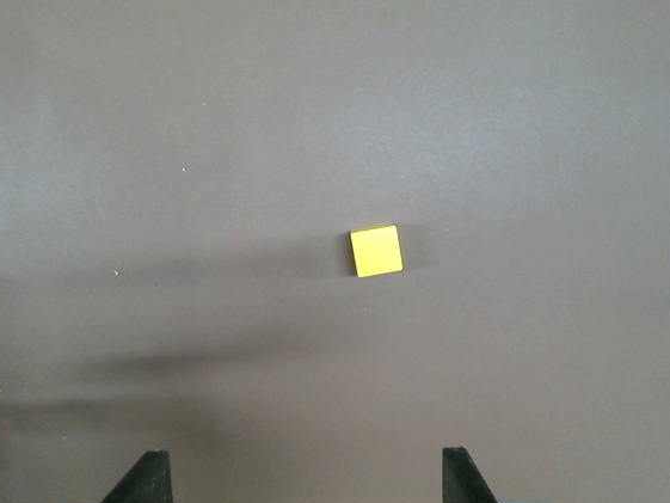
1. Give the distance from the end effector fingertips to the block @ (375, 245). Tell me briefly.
Something like 37.1 centimetres.
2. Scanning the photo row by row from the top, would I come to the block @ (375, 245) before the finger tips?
Yes.
